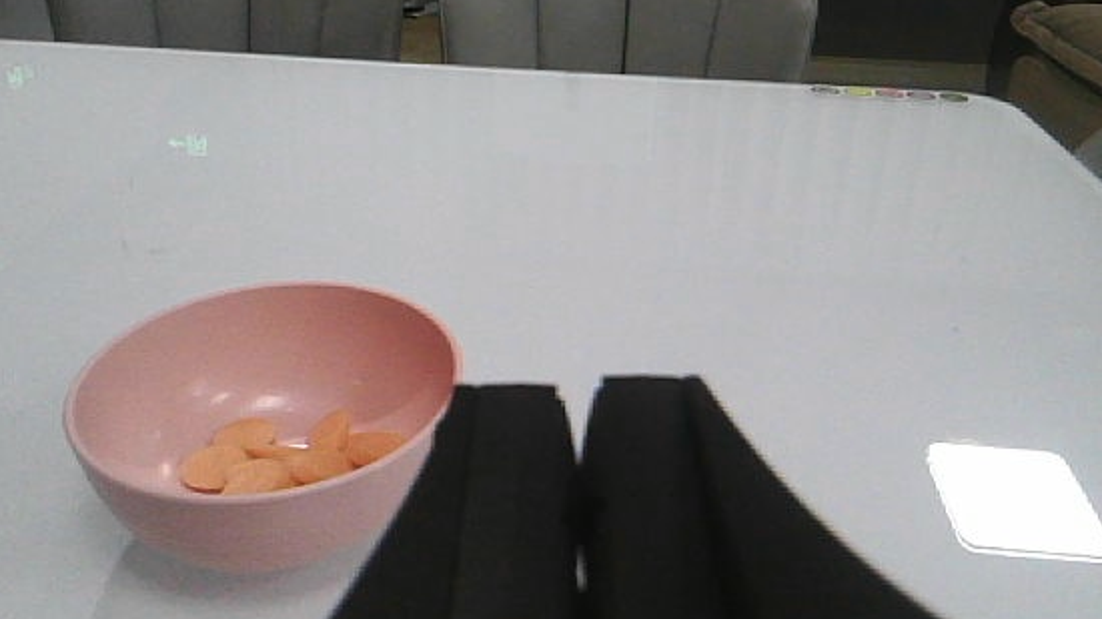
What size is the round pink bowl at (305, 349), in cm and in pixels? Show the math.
Actual size: about 12.9 cm
Edge pixels: (100, 494), (455, 344)
Apparent size = sqrt((455 - 100)^2 + (494 - 344)^2) = 385 px
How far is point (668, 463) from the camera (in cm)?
10.5
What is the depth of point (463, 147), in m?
0.728
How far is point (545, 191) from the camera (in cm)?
66.0
